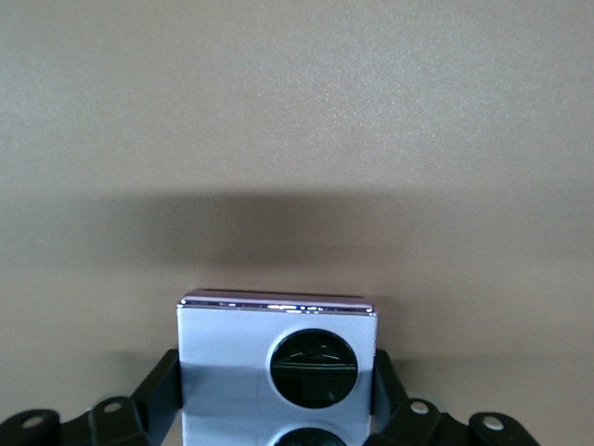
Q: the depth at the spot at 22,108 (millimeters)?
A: 135 millimeters
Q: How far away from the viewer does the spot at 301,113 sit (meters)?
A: 0.130 meters
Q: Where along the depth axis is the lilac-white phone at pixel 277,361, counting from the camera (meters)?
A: 0.126 meters
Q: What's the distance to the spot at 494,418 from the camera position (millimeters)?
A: 99 millimeters
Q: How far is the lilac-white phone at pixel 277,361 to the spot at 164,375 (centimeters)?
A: 4.3 centimeters
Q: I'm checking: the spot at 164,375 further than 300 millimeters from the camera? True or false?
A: false
